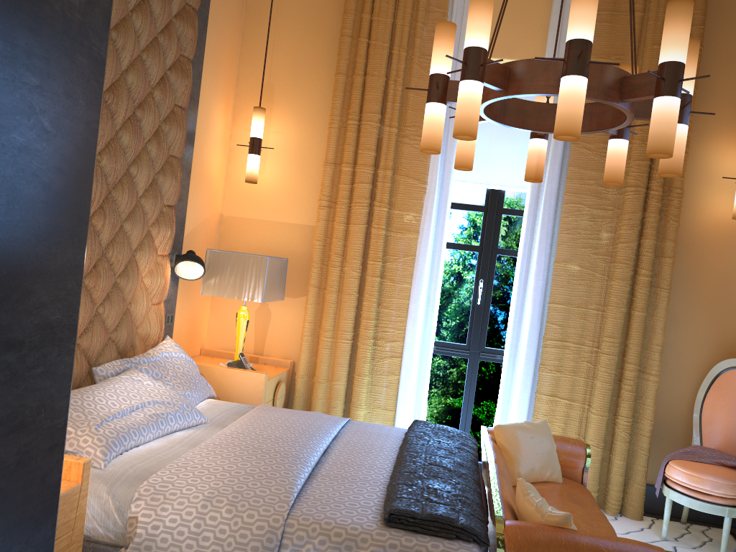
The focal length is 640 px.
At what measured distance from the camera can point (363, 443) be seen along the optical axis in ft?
10.5

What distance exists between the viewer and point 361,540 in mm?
2196

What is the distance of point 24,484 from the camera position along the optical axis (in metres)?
0.91

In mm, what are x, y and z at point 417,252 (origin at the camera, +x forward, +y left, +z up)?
(4420, -346, 255)

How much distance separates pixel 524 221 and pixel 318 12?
7.00 feet

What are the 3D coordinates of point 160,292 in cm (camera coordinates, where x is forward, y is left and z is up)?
(377, 123, -2)

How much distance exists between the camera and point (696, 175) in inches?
169

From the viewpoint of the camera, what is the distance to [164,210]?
3.73 metres

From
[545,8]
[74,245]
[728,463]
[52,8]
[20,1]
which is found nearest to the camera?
[20,1]

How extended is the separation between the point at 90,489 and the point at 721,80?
4.44m

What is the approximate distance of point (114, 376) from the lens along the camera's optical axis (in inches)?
127

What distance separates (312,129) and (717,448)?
3.48 m

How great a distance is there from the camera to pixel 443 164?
4455mm

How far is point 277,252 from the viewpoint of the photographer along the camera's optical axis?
4718 mm

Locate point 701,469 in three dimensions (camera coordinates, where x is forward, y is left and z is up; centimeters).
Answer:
(374, -196, -106)

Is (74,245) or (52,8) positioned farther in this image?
(74,245)

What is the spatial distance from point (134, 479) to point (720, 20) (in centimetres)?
450

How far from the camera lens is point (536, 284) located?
4.30 m

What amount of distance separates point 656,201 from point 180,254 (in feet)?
10.1

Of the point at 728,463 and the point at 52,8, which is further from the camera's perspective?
the point at 728,463

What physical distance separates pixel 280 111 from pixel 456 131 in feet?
8.85

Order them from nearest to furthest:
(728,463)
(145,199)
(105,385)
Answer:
1. (105,385)
2. (145,199)
3. (728,463)

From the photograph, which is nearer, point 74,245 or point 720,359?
point 74,245
